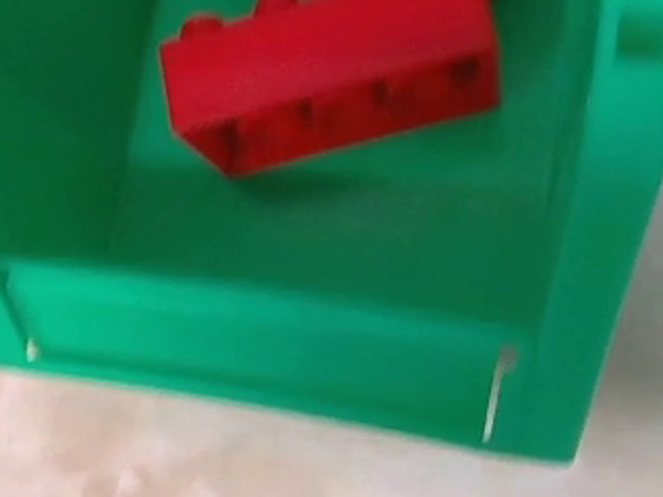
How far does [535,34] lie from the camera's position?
18.2cm

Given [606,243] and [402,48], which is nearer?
[606,243]

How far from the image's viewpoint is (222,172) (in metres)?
0.189

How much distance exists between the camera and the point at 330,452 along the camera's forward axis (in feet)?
0.582

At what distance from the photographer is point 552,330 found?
4.59 inches

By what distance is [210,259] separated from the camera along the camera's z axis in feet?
0.617

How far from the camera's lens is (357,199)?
18.4 centimetres

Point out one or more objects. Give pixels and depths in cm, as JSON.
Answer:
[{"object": "green bin", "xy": [311, 344], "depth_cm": 14.0}]

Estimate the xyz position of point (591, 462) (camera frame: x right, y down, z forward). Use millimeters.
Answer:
(54, 44, 164)

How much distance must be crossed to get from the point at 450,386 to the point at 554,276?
0.033 m

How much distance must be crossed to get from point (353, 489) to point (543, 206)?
0.074 metres

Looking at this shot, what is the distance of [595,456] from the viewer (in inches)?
6.47

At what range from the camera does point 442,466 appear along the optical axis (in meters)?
0.171

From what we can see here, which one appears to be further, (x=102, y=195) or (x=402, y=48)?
(x=102, y=195)

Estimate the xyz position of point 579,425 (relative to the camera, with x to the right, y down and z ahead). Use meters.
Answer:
(0.041, 0.029, 0.130)

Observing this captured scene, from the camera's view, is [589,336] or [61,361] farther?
[61,361]

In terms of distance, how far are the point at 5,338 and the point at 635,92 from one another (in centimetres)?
12.0
